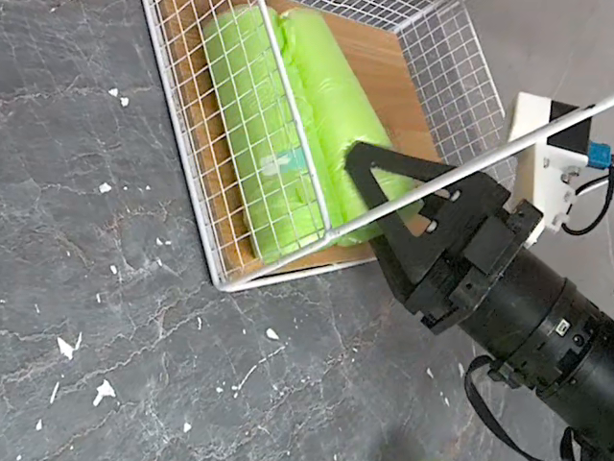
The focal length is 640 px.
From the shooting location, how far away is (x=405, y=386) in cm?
45.5

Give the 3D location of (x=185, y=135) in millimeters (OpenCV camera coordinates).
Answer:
(-69, -51, 360)

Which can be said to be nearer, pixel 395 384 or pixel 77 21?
pixel 77 21

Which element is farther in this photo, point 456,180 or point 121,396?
point 456,180

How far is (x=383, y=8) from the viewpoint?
1.893 ft

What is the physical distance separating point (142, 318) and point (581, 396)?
23.1 centimetres

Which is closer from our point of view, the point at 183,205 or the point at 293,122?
the point at 293,122

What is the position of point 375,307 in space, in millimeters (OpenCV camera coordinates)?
(47, 48, 458)

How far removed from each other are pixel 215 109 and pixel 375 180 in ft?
0.33

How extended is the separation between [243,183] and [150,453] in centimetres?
12.7

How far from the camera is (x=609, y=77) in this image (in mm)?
684

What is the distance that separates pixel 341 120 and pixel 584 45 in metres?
0.45

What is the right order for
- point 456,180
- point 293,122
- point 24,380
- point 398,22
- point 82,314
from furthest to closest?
point 398,22 > point 456,180 > point 293,122 > point 82,314 > point 24,380

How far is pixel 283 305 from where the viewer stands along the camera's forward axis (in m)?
0.39

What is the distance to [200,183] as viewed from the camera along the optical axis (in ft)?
1.16

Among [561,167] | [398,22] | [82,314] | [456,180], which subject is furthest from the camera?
[398,22]

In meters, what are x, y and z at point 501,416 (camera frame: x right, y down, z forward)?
(0.156, 0.138, 0.542)

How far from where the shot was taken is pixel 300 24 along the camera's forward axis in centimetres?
39.5

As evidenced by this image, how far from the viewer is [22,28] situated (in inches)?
12.03

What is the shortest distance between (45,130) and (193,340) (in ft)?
0.39

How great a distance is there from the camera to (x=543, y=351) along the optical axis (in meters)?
0.35

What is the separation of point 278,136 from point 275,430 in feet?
0.48

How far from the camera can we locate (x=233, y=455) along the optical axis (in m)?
0.33
